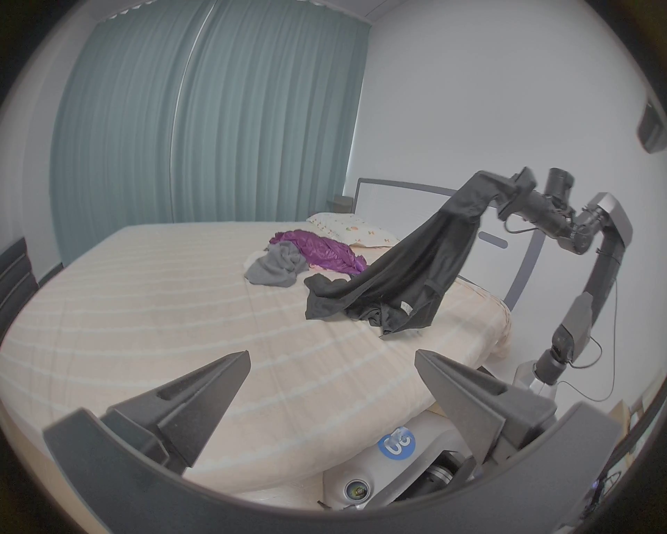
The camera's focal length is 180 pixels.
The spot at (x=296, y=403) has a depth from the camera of 0.25 m.
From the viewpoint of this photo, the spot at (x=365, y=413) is 0.25 m away.
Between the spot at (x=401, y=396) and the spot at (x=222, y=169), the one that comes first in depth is the spot at (x=401, y=396).
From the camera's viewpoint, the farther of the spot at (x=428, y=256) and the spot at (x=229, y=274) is the spot at (x=229, y=274).
